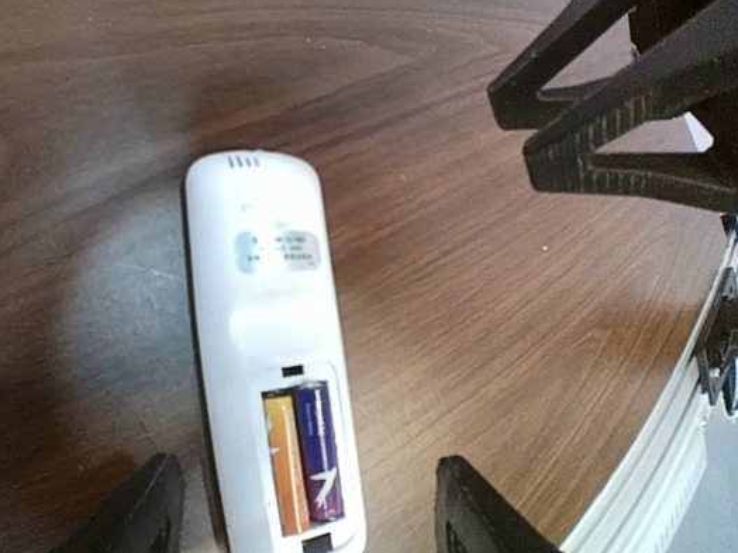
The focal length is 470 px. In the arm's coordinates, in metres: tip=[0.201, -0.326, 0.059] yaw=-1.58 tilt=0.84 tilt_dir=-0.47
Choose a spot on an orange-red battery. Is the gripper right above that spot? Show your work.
Orange-red battery: at (278, 407)
Going straight down, the gripper lands at: (253, 456)
Error right in the image ≈ 0.007 m
Error up in the image ≈ 0.014 m
Image right, in the arm's axes = (cos(yaw), sin(yaw)) = (cos(-1.58), sin(-1.58)) = (-0.009, -1.000)
Image up, in the arm's axes = (-sin(yaw), cos(yaw)) = (1.000, -0.009)
Move = error right * image right + error up * image up = 0.007 * (-0.009, -1.000) + 0.014 * (1.000, -0.009) = (0.014, -0.007) m
Goal = tip + move = (0.201, -0.326) + (0.014, -0.007) = (0.215, -0.333) m
Distance to move = sqrt(0.014^2 + (-0.007)^2) = 0.016 m
Lined up (within 0.02 m)? 0.016 < 0.02, so yes
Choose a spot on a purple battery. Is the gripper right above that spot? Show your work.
Purple battery: at (311, 396)
Going straight down, the gripper lands at: (253, 456)
Error right in the image ≈ 0.017 m
Error up in the image ≈ 0.017 m
Image right, in the arm's axes = (cos(yaw), sin(yaw)) = (cos(-1.58), sin(-1.58)) = (-0.009, -1.000)
Image up, in the arm's axes = (-sin(yaw), cos(yaw)) = (1.000, -0.009)
Move = error right * image right + error up * image up = 0.017 * (-0.009, -1.000) + 0.017 * (1.000, -0.009) = (0.017, -0.017) m
Goal = tip + move = (0.201, -0.326) + (0.017, -0.017) = (0.218, -0.343) m
Distance to move = sqrt(0.017^2 + (-0.017)^2) = 0.024 m
Lined up (within 0.02 m)? 0.024 >= 0.02, so no
